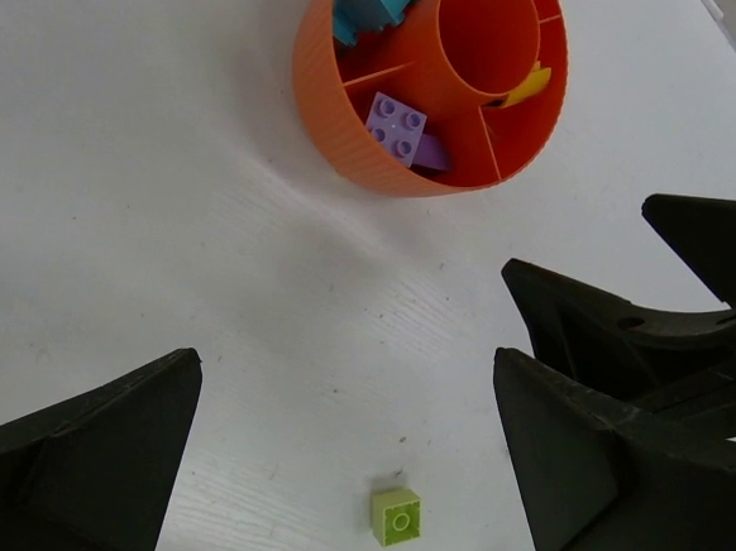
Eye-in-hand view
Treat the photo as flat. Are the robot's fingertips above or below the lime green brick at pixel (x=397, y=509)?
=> Above
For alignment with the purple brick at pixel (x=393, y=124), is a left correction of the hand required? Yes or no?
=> No
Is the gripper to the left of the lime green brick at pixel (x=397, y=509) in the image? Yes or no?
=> Yes
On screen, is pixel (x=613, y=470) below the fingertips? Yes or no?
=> Yes
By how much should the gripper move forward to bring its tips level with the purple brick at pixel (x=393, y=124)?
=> 162 millimeters
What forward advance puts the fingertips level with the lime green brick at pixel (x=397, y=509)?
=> 30 millimeters
